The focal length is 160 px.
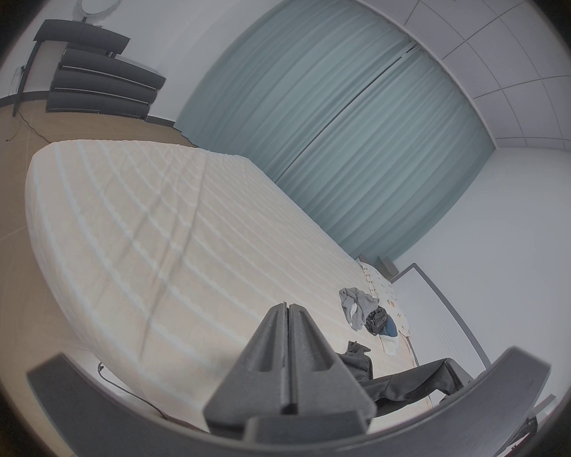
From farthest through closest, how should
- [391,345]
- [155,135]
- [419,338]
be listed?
[155,135], [419,338], [391,345]

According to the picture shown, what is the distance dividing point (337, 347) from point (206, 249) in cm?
52.4

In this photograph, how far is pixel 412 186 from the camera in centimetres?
145.6

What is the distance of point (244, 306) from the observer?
1.201 ft

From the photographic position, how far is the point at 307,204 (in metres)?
1.73

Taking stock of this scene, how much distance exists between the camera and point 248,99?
58.04 inches

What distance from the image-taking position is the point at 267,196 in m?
1.06

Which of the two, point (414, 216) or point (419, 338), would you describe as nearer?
point (419, 338)

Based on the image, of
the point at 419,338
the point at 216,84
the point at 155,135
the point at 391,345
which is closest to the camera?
the point at 391,345

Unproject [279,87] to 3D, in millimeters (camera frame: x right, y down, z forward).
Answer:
(-66, -1484, 1374)

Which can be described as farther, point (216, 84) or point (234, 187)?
point (216, 84)

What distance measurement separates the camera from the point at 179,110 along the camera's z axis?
1623mm

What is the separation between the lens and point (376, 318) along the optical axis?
0.72 metres

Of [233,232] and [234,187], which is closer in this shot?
[233,232]

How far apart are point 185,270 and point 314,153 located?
5.196ft

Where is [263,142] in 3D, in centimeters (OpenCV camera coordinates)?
(-23.7, -91.6, 160.4)

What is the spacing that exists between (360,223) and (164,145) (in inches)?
70.61

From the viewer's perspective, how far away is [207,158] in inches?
31.43

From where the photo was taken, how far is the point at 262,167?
169.5cm

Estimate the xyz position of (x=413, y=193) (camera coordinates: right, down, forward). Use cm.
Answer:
(141.3, -38.3, 147.6)

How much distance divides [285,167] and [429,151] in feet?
5.31

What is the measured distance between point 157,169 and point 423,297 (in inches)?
76.25

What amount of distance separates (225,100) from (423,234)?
2851 mm
